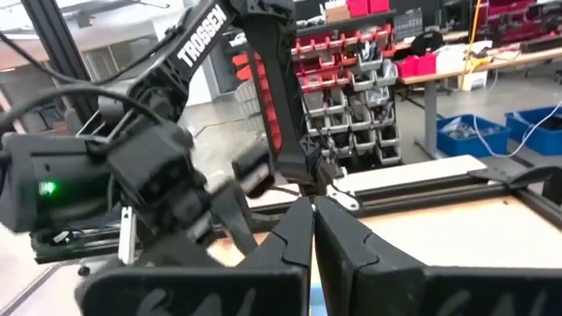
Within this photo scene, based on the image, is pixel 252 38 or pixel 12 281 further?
pixel 12 281

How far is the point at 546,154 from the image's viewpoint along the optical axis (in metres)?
2.112

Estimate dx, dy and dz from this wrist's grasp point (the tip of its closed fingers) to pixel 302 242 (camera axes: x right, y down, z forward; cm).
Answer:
(-0.6, 0.1, -4.1)

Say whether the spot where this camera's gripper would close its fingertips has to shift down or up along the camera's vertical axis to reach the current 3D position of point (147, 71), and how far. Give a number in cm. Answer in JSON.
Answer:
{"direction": "up", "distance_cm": 10.5}

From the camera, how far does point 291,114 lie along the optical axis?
0.476m

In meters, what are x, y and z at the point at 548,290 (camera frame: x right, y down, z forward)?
(0.033, 0.016, 0.035)

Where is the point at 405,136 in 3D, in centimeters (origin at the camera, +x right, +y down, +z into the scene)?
(125.2, -24.3, 289.1)

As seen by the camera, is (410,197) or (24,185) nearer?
(24,185)

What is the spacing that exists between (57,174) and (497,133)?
2.796 metres

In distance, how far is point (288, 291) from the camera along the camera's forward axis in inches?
1.39

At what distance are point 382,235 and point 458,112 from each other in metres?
3.151

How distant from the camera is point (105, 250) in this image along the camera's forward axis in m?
0.619

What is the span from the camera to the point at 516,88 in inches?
132.95

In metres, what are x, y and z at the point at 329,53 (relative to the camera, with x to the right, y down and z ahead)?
(0.328, -0.745, 1.969)

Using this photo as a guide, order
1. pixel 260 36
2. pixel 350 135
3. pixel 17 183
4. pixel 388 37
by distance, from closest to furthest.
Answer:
pixel 17 183 < pixel 260 36 < pixel 388 37 < pixel 350 135

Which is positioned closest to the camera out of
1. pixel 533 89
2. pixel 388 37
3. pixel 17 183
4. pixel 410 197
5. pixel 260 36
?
pixel 17 183

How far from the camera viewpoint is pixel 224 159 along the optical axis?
10.216 ft

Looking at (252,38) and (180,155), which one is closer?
(180,155)

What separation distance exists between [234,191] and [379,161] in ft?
7.100

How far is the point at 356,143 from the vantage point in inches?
85.42

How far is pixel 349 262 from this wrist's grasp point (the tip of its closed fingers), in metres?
0.047

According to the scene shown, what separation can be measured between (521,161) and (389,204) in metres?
2.251

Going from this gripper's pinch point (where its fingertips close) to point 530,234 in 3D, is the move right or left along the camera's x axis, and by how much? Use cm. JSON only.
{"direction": "right", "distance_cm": 36.8}

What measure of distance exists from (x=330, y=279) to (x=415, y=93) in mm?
4343

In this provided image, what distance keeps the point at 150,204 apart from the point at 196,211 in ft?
0.118

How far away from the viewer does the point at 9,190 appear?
0.616 ft

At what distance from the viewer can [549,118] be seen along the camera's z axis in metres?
2.194
